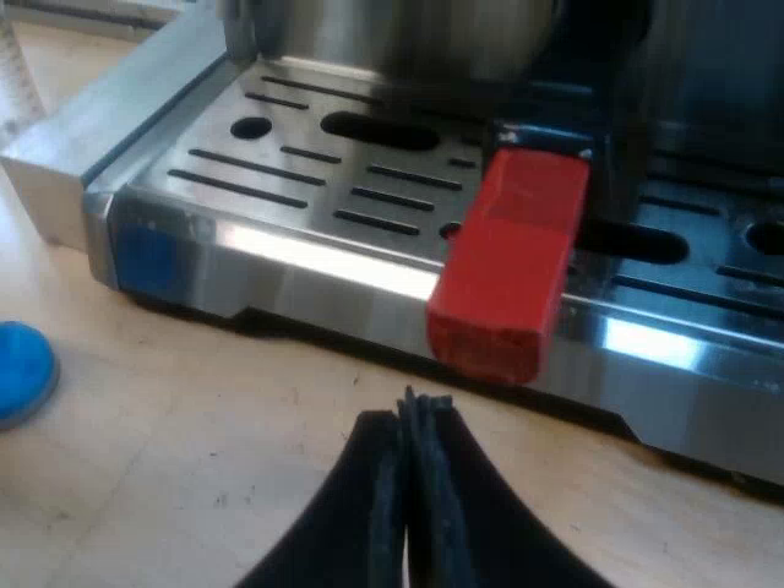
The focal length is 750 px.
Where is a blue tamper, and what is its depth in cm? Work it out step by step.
Position in the image: (18, 368)
Endpoints: (30, 326), (30, 417)
Apparent span = 417 - 326 = 91 px
Actual span ~ 3.7 cm
Distance = focal length * actual span / apparent span = 750 * 3.7 / 91 = 30.5 cm
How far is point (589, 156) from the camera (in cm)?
15.6
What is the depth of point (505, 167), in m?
0.16
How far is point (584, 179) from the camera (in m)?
0.15
